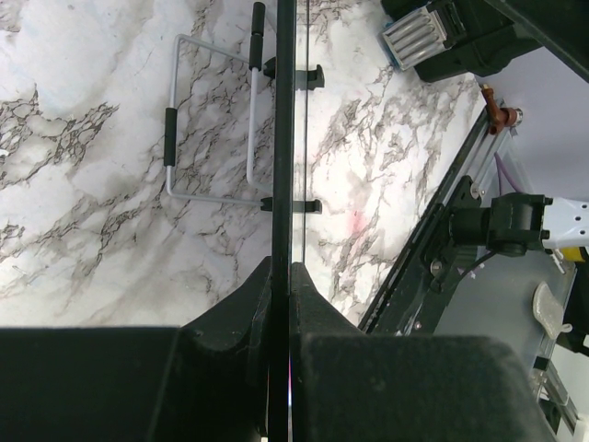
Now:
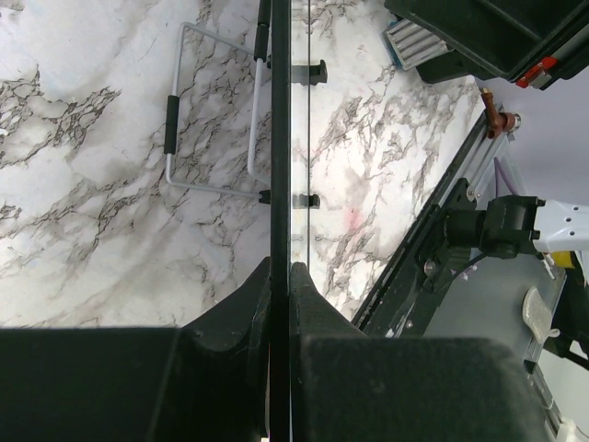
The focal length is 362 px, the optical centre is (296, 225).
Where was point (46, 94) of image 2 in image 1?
[45, 113]
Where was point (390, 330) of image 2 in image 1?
[399, 331]
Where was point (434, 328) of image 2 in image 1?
[443, 328]
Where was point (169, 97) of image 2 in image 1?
[167, 109]
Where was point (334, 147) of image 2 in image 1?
[334, 151]
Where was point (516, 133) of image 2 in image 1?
[519, 128]
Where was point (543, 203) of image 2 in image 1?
[550, 201]
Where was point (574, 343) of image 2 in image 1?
[587, 337]
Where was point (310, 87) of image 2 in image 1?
[308, 92]
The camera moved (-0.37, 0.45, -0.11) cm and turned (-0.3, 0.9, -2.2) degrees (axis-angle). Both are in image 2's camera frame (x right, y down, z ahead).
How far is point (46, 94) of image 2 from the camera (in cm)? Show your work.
Match in image 1: (45, 113)
Lens distortion: small
Corrected for the turn = (45, 113) rotated by (0.3, -0.9, 2.2) degrees = (41, 100)
Shift in y = 100 − 94 = 6 px, too small to triangulate
Estimated depth ≈ 27.5 cm
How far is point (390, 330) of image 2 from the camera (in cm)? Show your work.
Match in image 1: (399, 331)
Lens distortion: small
Corrected for the turn = (399, 331) rotated by (0.3, -0.9, 2.2) degrees = (389, 332)
Shift in y = 332 − 330 = 2 px, too small to triangulate
Estimated depth ≈ 53.7 cm
